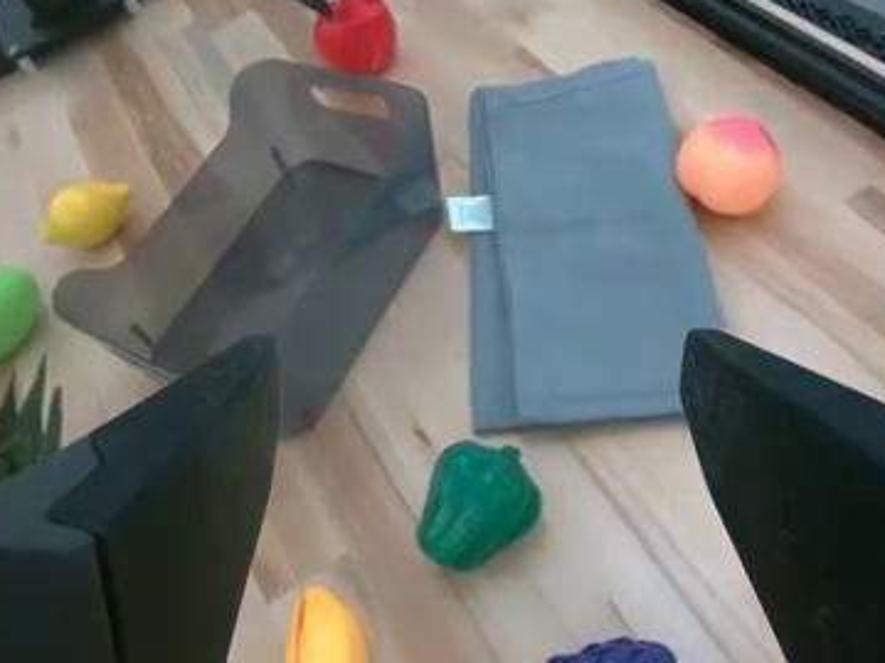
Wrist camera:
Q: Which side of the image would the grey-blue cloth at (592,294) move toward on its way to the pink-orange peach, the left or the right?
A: right
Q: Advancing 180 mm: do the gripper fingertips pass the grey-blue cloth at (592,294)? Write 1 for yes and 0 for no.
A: 0
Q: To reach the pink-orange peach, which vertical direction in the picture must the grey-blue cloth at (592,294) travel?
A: up
